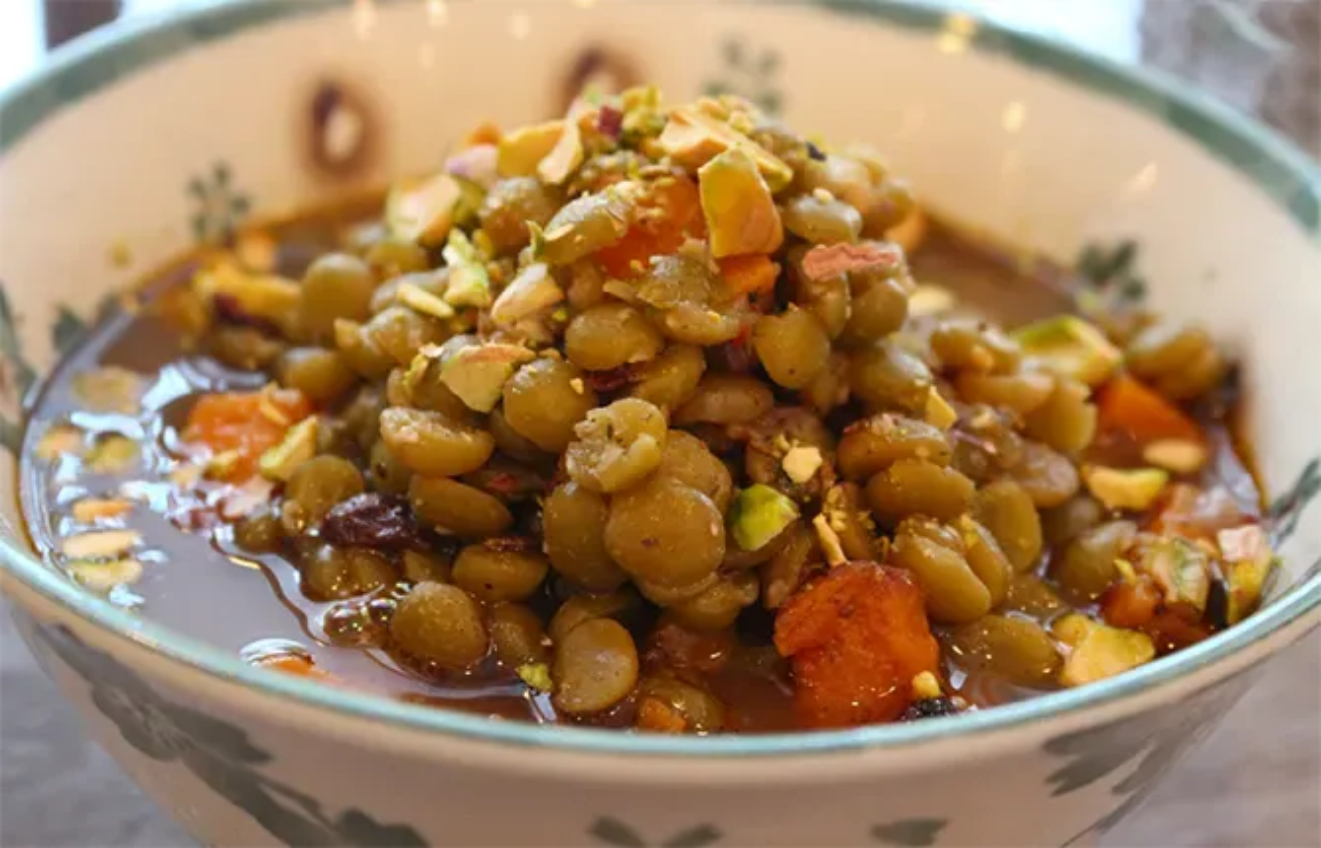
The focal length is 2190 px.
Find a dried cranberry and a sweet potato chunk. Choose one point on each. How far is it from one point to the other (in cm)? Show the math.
Dried cranberry: at (371, 523), depth: about 18.3 cm
Sweet potato chunk: at (856, 645), depth: about 17.5 cm
Offset in the image plane: about 4.1 cm
Depth offset = 18.3 - 17.5 = 0.8 cm
Straight-line distance = sqrt(offset in the image plane^2 + depth offset^2) = sqrt(4.1^2 + 0.8^2) = 4.2 cm
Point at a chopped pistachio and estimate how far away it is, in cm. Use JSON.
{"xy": [714, 141], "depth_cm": 18.5}
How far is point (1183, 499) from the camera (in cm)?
20.5
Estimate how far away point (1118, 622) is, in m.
0.188
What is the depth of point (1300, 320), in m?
0.213
